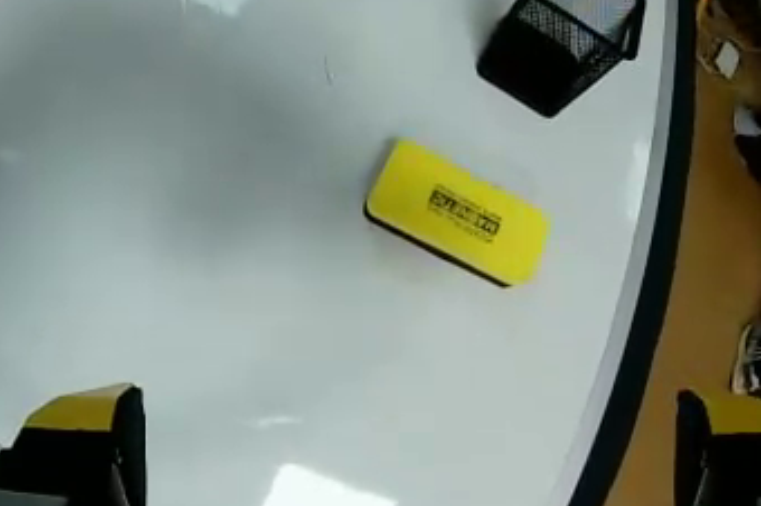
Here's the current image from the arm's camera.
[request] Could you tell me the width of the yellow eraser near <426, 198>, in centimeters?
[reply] 5.1cm.
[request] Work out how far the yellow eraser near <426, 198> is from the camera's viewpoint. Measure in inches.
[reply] 10.8in.
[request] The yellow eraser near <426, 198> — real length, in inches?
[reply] 4.3in.
